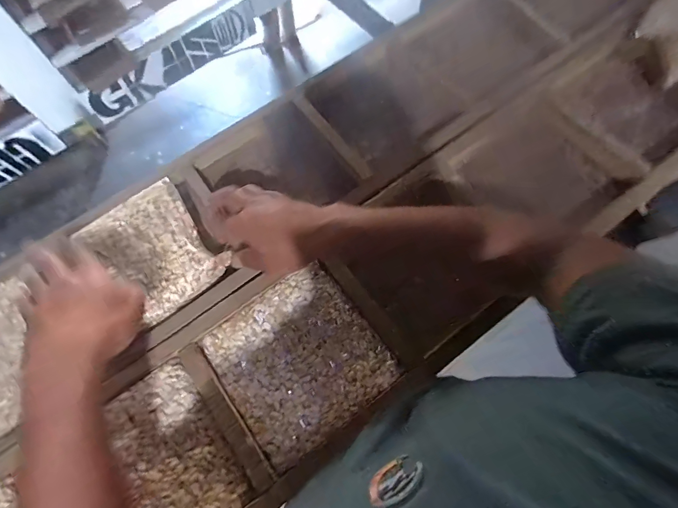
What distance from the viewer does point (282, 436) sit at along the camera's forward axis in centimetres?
39.2

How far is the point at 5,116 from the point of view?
1.43m

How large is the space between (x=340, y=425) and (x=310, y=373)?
6.3 cm

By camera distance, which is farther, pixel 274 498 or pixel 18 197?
pixel 18 197

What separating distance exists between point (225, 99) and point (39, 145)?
0.90 m

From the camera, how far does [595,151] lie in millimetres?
501

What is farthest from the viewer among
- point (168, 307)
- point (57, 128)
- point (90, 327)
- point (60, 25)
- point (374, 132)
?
point (57, 128)

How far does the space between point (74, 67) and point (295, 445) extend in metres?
1.75

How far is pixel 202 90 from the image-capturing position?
6.463ft

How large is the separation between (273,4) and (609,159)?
1.91 m

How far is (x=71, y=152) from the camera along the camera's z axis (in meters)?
1.78

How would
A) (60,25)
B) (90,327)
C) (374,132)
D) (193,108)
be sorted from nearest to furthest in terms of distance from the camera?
1. (90,327)
2. (374,132)
3. (60,25)
4. (193,108)

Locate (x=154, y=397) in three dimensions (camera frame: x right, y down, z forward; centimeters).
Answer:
(-20.5, 15.9, 40.7)

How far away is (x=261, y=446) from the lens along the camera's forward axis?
0.39 meters

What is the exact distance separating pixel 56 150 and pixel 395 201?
5.788ft

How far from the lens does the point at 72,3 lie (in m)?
1.31

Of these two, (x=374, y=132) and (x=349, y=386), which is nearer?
(x=349, y=386)

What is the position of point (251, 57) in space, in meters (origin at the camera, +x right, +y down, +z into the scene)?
(-0.491, -1.097, 2.045)

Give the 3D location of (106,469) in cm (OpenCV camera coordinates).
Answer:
(-18.5, 17.1, 29.1)

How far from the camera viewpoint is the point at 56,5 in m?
1.28

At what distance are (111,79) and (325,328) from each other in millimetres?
1715

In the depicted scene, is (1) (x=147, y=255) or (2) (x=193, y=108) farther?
(2) (x=193, y=108)

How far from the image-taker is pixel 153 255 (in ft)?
1.47
